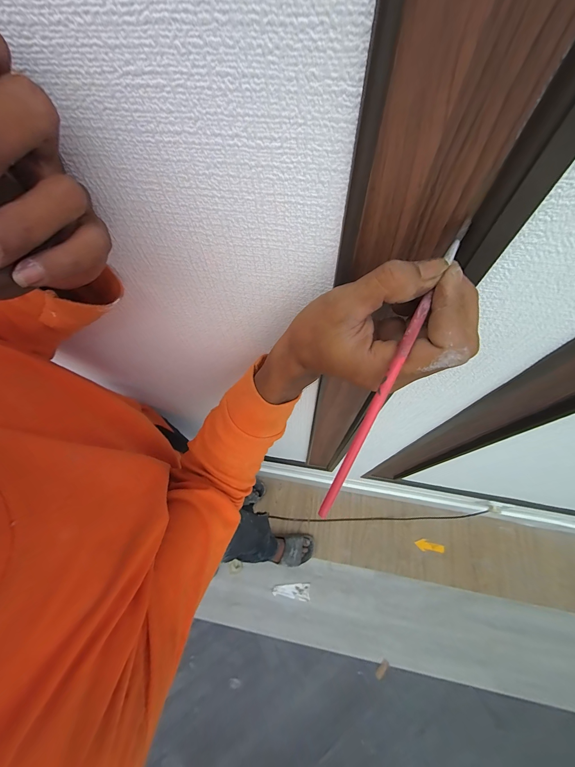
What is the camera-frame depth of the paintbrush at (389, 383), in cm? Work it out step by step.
Edges: (466, 221), (322, 518)
Physical span across the view: about 18.8 cm
Span in pixels = sqrt((466 - 322)^2 + (518 - 221)^2) = 330 px
Focal length: about 280 px
Depth = focal length * physical span / span in pixels = 280 * 18.8 / 330 = 16.0 cm
